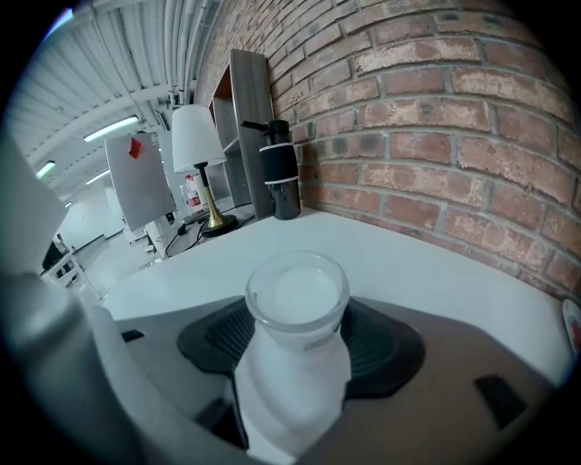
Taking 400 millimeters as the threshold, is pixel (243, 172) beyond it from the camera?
yes
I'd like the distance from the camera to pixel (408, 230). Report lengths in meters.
0.227
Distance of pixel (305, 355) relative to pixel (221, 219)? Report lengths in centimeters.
43.1
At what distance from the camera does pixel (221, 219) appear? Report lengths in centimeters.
41.8
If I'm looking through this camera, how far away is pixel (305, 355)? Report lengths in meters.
0.095
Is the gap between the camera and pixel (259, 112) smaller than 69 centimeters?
yes
